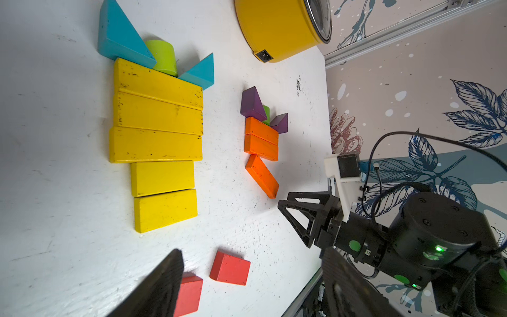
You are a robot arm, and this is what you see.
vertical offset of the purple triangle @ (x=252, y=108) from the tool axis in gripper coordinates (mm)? Shift 21 millimeters up.
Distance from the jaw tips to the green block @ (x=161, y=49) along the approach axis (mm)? 156 millimeters ahead.
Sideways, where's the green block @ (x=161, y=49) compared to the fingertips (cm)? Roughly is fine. Approximately 10 centimeters left.
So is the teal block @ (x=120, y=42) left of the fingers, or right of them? The teal block @ (x=120, y=42)? left.
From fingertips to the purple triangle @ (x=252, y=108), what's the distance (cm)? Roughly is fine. Distance is 23 centimeters.
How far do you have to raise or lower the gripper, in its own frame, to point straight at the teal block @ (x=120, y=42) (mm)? Shift 100 millimeters up.
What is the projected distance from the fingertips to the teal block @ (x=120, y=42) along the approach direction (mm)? It's 112 millimeters.
